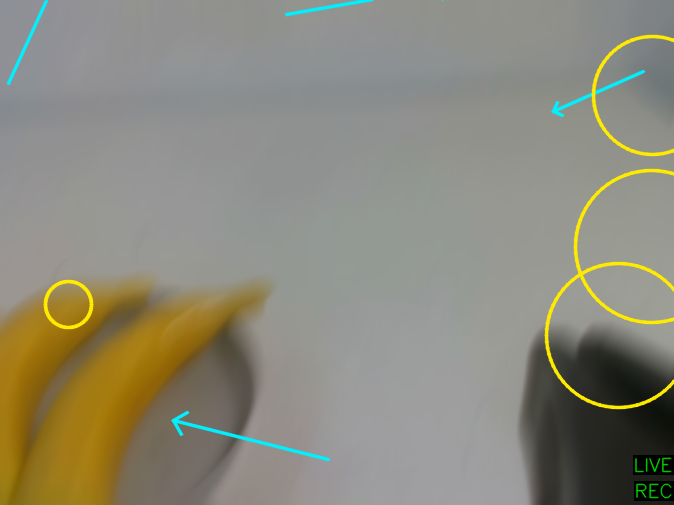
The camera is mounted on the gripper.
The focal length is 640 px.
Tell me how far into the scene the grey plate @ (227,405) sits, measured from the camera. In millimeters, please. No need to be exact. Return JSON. {"value_mm": 347}
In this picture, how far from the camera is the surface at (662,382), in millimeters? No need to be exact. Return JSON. {"value_mm": 95}
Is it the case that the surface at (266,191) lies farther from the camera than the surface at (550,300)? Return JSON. {"value": true}
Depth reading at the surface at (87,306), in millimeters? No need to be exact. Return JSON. {"value_mm": 381}
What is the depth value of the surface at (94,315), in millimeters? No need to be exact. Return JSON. {"value_mm": 385}
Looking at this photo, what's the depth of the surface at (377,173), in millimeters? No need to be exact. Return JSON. {"value_mm": 589}
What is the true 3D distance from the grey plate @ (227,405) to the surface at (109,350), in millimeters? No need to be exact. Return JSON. {"value_mm": 68}
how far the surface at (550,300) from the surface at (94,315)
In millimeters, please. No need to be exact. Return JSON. {"value_mm": 285}
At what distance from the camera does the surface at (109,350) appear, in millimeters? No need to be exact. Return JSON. {"value_mm": 336}
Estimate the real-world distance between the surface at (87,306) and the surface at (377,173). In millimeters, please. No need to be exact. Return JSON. {"value_mm": 300}
